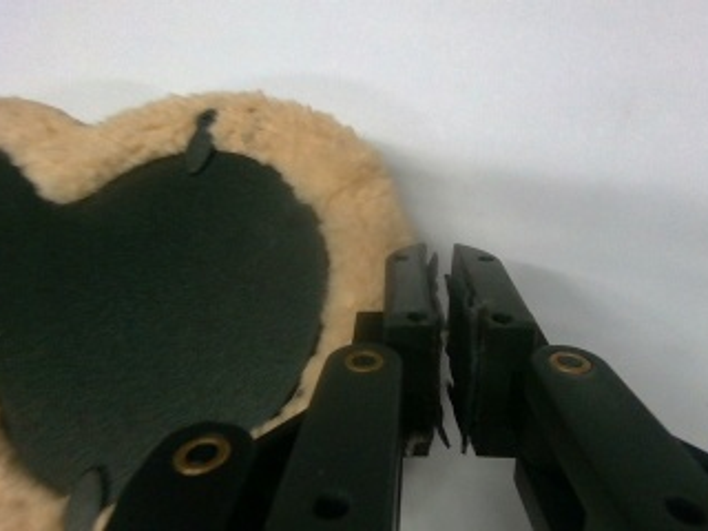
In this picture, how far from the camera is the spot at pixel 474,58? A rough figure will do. 16 cm
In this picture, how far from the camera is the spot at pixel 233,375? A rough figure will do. 12 cm
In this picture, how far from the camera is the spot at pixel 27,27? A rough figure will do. 24 cm
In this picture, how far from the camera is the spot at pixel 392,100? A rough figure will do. 16 cm
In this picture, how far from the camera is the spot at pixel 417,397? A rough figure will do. 8 cm
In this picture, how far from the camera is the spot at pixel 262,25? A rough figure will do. 20 cm
